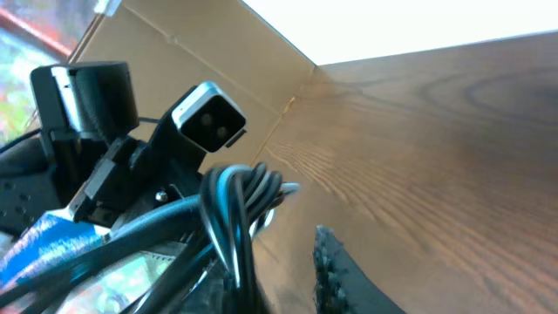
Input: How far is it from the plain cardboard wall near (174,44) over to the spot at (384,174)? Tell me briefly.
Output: Around 0.693m, point to point.
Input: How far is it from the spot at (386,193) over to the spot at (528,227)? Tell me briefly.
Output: Around 0.191m, point to point.
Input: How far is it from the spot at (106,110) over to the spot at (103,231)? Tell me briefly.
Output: Around 0.099m, point to point.
